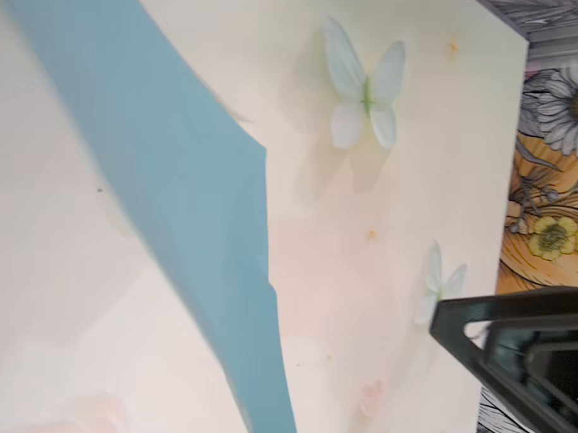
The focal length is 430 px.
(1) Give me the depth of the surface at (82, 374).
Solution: 0.199 m from the camera.
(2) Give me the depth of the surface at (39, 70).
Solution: 0.176 m from the camera.
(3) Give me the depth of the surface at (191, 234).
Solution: 0.236 m from the camera.
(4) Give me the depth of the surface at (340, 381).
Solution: 0.356 m from the camera.
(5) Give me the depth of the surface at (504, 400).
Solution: 0.173 m from the camera.
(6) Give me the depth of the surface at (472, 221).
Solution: 0.509 m from the camera.
